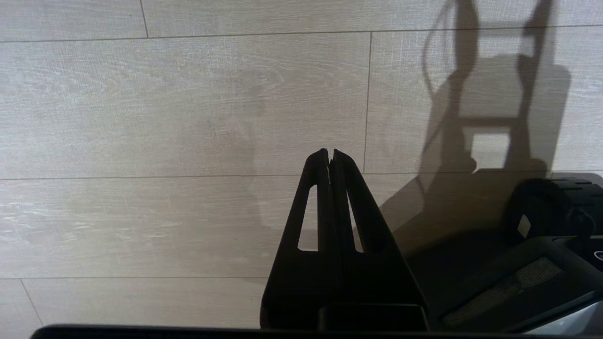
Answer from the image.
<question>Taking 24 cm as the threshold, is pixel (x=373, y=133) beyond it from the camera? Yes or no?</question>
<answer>Yes.</answer>
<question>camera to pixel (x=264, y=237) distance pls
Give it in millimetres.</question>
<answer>Pixel (x=264, y=237) sits about 512 mm away.</answer>
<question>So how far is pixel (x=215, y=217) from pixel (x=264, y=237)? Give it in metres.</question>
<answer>The distance is about 0.087 m.</answer>
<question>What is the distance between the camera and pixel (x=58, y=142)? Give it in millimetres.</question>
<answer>That's 458 mm.</answer>
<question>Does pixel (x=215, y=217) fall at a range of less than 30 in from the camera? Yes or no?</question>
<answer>Yes.</answer>
